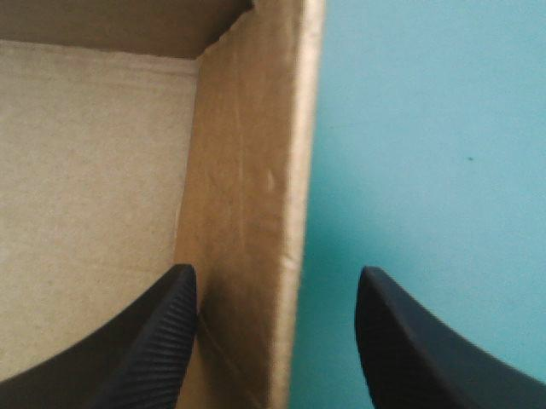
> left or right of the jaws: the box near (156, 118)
left
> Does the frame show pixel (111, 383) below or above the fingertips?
below
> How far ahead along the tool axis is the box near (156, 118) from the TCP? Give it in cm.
approximately 7.5 centimetres
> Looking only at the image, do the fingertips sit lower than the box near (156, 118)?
yes
